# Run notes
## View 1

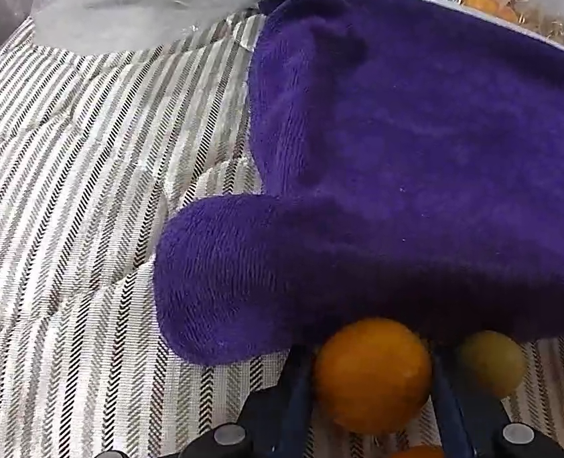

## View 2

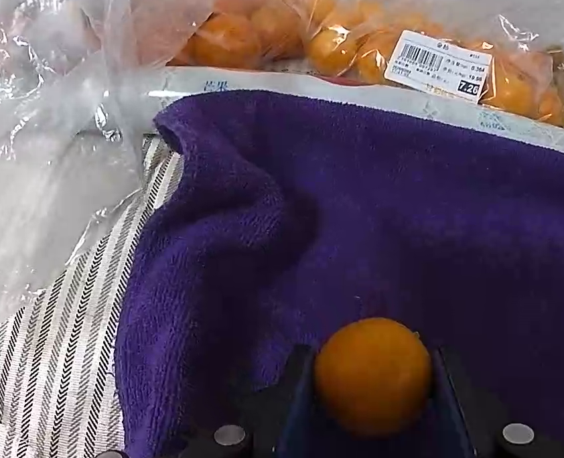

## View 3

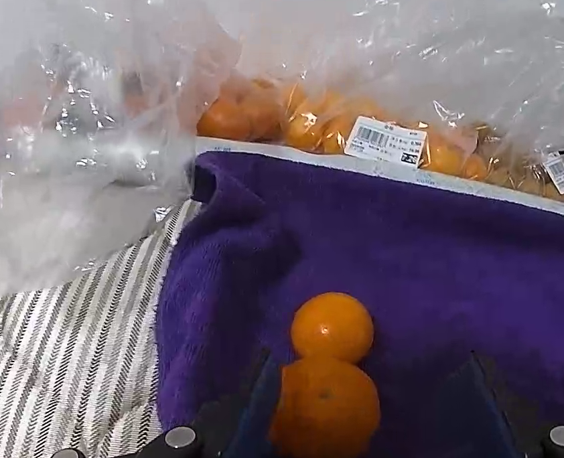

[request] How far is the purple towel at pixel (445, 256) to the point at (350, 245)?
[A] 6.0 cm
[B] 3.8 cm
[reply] A
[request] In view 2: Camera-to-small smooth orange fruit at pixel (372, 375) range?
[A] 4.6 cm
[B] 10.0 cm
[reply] B
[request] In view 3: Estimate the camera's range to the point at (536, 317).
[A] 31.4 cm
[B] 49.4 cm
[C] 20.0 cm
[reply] C
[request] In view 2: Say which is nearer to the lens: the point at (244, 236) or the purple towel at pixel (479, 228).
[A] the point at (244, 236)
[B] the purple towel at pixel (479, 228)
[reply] A
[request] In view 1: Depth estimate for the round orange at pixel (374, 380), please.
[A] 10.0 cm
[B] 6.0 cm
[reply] A
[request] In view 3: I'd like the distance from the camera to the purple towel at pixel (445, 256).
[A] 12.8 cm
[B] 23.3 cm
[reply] B
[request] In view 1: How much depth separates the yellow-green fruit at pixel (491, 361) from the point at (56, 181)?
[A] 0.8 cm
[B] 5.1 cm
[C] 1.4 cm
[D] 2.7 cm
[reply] B
